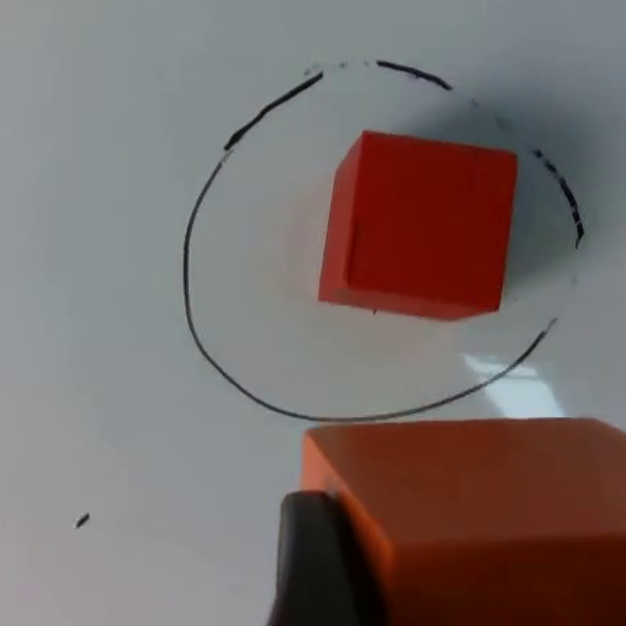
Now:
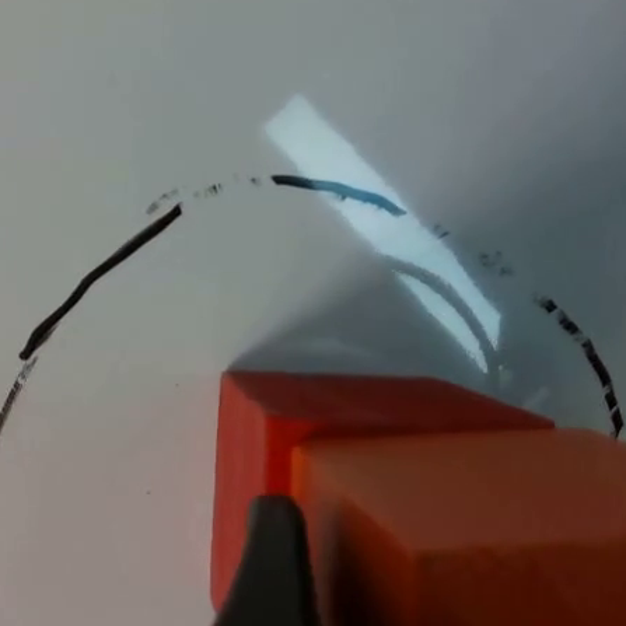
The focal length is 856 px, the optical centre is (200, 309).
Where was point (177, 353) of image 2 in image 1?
[313, 156]
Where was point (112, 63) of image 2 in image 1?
out of view
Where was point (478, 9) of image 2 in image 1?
out of view
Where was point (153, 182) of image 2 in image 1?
[308, 59]
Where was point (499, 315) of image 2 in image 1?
hidden
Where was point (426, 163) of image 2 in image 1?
[470, 60]
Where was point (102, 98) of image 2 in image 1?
[284, 12]
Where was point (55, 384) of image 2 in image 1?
[241, 166]
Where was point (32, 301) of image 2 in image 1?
[233, 119]
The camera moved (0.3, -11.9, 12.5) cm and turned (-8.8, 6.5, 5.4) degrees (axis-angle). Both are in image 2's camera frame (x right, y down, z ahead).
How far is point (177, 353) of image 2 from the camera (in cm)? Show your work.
Same point in image 1: (313, 156)
Lens distortion: small
Without the rotation = (313, 156) rotated by (8.8, -6.5, -5.4) degrees = (196, 11)
Disparity in y = 11 − 353 = -342 px
Pixels from centre = 11 − 309 = -298 px
Depth = (focal length × move down − pixels from centre × move ahead) / disparity = (856 × (-11.9) − (-298) × 12.5) / (-342) = (-10186.4 − (-3725)) / (-342) = -6461.4 / (-342) = 18.9 cm
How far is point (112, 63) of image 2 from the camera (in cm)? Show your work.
Same point in image 1: out of view, so can't triangulate
Depth by eye ≈ 18.4 cm
